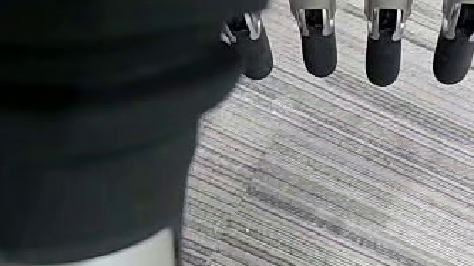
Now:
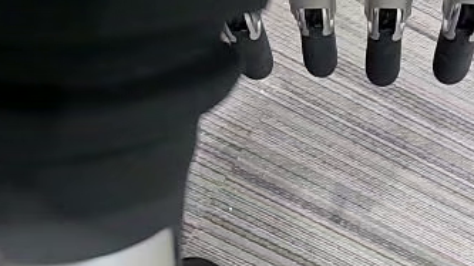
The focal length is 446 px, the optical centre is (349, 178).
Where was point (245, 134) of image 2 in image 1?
[259, 155]
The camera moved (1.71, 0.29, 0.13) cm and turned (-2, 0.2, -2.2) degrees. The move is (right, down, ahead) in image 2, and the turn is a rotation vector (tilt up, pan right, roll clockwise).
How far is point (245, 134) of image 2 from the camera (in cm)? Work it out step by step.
Same point in image 1: (259, 155)
Lens distortion: small
With the camera's turn undone = (259, 155) rotated by (2, -0.2, 2.2) degrees = (258, 136)
Parallax in x = 258 - 245 = 13 px
Pixels from centre = 258 - 349 = -91 px
Depth = (focal length * move right - pixels from centre * move ahead) / parallax = (446 * 1.71 - (-91) * 0.13) / 13 = (762.66 - (-11.83)) / 13 = 774.49 / 13 = 59.6 cm
